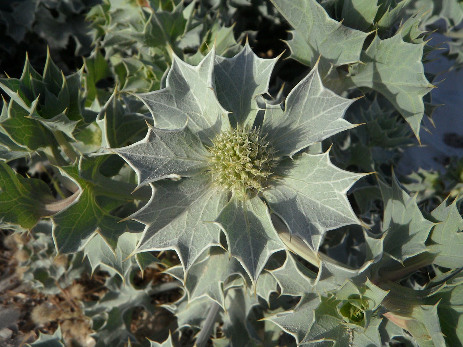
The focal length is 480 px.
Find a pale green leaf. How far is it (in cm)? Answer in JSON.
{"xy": [395, 76], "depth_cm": 16.4}
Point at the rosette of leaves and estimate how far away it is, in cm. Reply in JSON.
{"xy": [238, 162], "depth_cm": 14.9}
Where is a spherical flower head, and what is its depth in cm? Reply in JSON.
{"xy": [241, 161], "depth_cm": 14.8}
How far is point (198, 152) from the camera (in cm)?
15.4
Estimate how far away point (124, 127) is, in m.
0.17
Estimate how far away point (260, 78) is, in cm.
15.4
